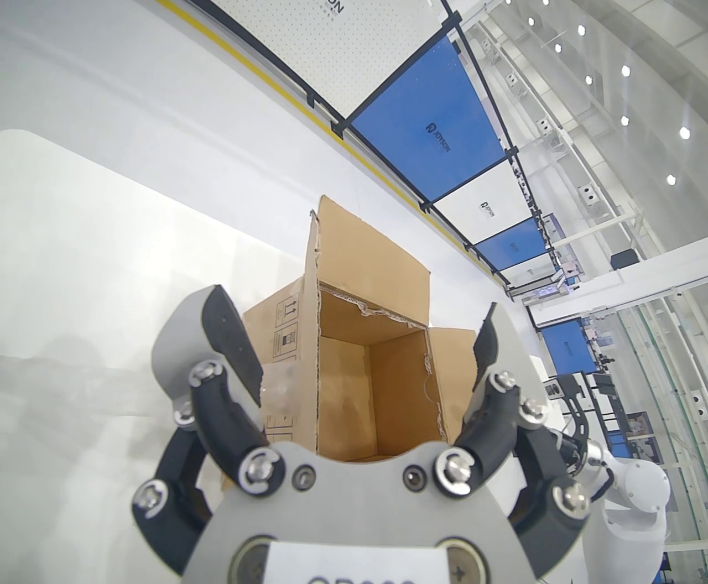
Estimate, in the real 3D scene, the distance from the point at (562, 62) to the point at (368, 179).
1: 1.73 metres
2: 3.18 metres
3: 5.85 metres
3
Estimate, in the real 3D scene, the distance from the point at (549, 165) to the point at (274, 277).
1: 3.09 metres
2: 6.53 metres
2
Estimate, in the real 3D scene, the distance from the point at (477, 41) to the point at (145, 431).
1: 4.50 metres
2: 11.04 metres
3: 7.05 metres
3
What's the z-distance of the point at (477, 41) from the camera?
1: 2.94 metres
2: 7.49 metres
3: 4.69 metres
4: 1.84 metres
3
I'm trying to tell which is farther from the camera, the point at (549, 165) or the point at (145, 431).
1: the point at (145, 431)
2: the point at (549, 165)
2
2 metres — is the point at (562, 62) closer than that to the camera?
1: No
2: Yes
1
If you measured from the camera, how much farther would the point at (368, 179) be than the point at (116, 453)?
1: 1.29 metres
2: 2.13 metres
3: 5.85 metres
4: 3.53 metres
2
